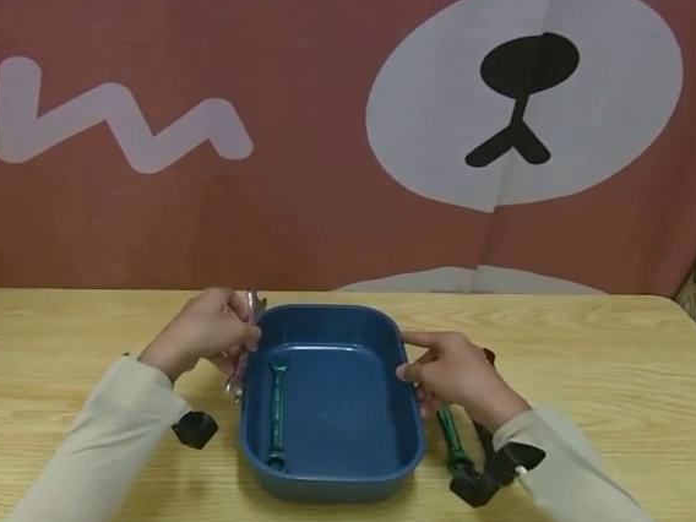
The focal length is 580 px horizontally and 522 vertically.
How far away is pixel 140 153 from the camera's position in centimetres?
63.3

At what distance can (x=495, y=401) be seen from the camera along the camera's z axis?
48.7cm

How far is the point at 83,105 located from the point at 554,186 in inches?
21.62

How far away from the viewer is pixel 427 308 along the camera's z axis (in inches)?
31.03

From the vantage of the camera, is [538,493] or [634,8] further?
[634,8]

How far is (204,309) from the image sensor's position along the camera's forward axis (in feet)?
1.669

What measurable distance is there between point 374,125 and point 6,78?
0.396 metres

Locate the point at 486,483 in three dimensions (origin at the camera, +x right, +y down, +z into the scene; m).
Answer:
(0.102, 0.186, 0.457)

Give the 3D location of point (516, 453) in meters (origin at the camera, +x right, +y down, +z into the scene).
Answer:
(0.125, 0.161, 0.459)

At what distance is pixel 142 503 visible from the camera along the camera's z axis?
0.504 meters

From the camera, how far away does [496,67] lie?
62.0 cm

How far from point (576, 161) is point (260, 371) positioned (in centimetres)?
45.2

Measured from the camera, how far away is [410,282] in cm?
80.7

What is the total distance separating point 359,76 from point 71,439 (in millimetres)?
461

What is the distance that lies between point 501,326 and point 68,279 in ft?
1.930

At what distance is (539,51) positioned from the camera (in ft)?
2.025

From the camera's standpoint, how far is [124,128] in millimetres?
612

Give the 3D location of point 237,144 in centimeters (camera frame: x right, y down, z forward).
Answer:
(-12.4, -14.5, 63.5)

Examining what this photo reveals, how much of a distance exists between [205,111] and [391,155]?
21.6cm
